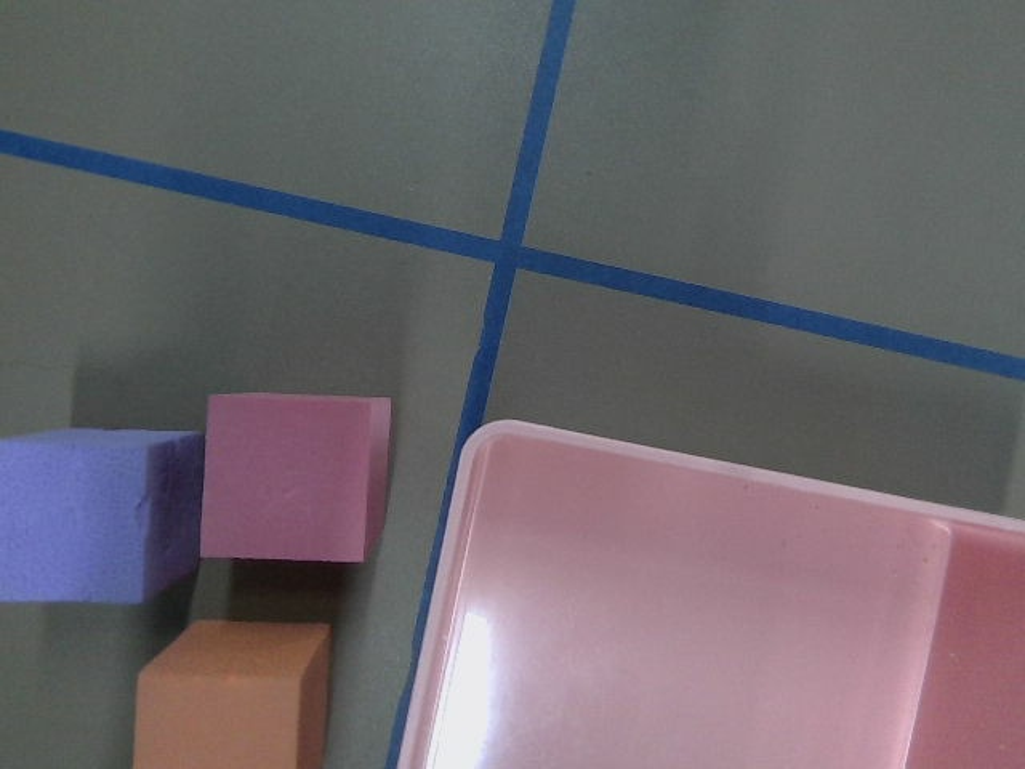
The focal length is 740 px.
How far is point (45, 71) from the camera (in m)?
0.325
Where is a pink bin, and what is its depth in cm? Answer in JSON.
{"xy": [646, 607], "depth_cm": 34.4}
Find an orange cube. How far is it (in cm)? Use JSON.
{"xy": [233, 697], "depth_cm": 27.3}
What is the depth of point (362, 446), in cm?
27.9
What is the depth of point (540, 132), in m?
0.339
